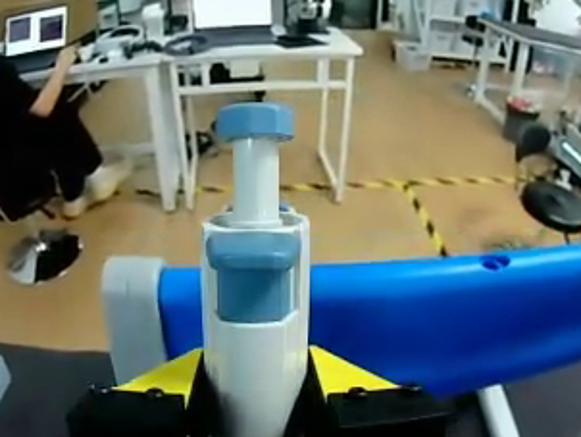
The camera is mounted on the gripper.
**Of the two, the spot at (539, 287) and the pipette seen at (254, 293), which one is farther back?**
the spot at (539, 287)

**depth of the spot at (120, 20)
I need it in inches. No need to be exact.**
162 inches

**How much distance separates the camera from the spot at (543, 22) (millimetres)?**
3935 millimetres

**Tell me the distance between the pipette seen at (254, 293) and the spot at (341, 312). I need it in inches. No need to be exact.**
3 inches

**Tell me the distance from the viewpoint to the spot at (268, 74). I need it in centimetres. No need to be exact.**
338 centimetres

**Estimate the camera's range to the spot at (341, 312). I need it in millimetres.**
148 millimetres

